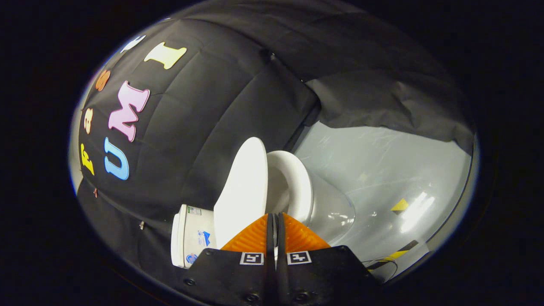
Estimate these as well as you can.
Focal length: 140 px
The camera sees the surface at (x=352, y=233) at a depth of 0.32 m.
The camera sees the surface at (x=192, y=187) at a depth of 0.83 m.
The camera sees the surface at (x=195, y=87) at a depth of 0.58 m.
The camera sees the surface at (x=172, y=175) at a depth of 0.73 m.
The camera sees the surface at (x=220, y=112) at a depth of 0.72 m.
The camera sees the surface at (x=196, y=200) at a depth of 0.89 m.
